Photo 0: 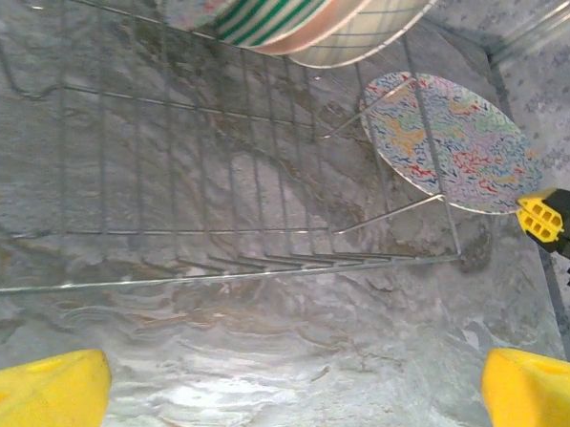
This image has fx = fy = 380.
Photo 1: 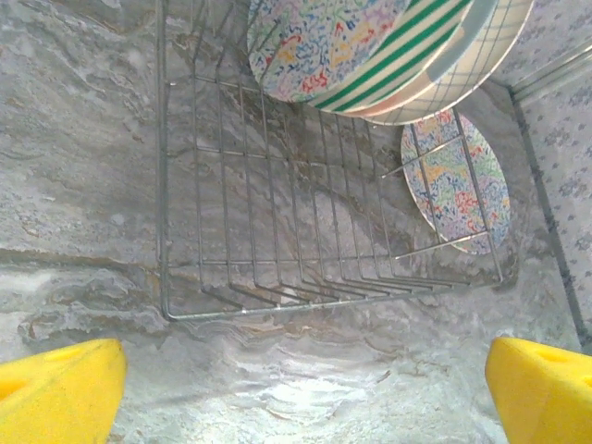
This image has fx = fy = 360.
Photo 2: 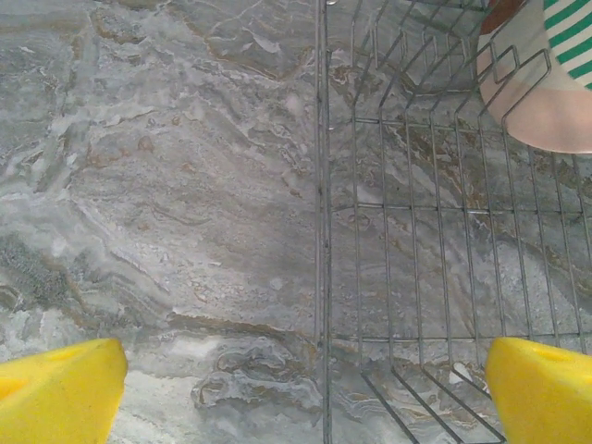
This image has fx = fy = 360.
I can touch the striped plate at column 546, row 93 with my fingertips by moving 20.8 cm to the right, 3.9 cm up and 26.2 cm forward.
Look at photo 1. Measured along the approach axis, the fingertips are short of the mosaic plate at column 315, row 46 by 32.7 cm.
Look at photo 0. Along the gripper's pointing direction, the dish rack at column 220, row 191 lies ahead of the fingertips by 25.7 cm.
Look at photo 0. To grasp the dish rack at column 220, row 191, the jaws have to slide left.
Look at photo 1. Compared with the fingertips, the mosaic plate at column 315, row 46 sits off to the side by 0.9 cm to the right.
